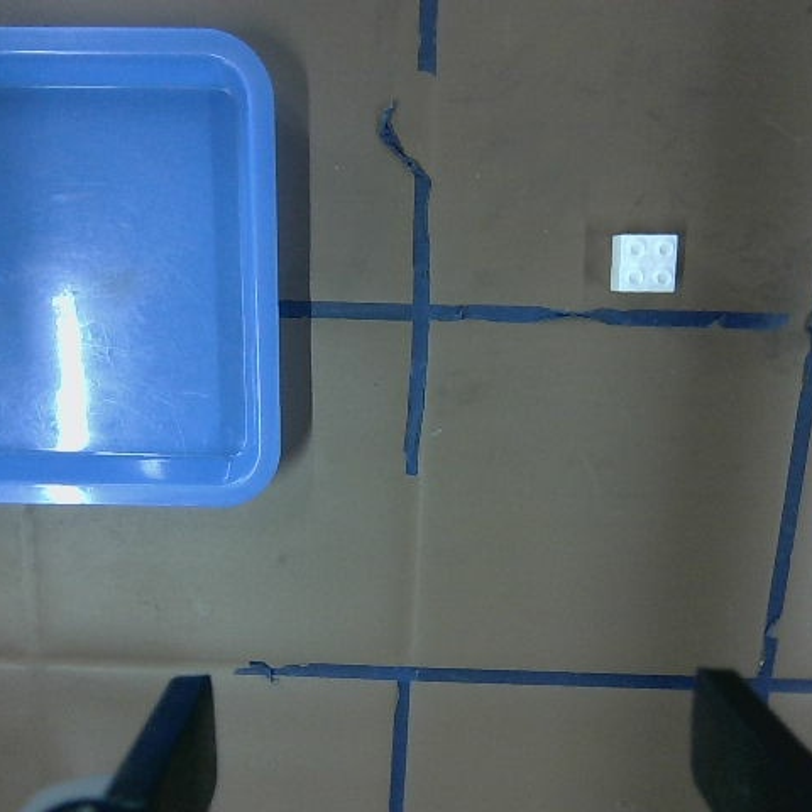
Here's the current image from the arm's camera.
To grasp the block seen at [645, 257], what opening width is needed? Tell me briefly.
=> The block seen at [645, 257]: about 3.5 cm.
